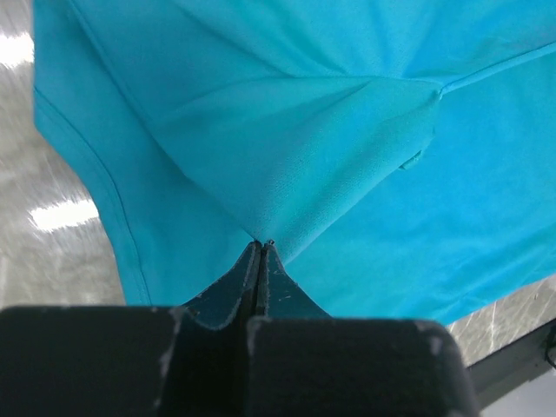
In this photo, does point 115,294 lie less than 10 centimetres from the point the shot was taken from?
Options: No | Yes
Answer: No
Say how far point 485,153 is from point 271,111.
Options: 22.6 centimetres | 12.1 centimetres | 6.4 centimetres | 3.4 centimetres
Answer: 22.6 centimetres
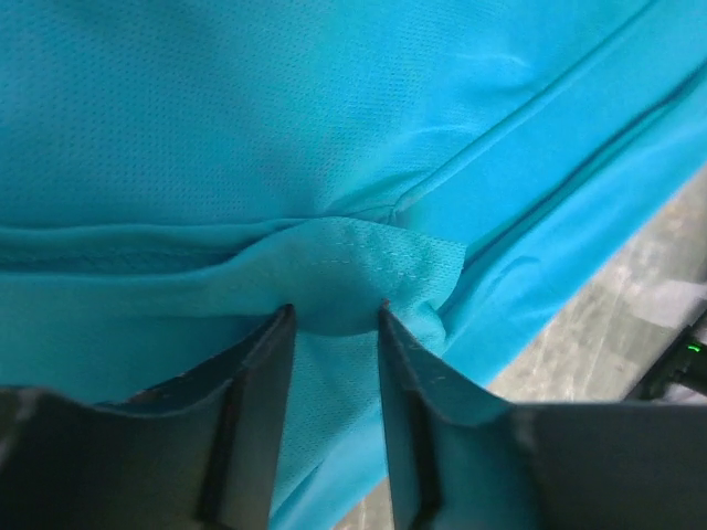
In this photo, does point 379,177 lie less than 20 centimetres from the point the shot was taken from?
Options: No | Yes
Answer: Yes
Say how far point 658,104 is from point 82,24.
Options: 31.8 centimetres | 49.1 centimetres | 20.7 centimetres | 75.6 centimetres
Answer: 31.8 centimetres
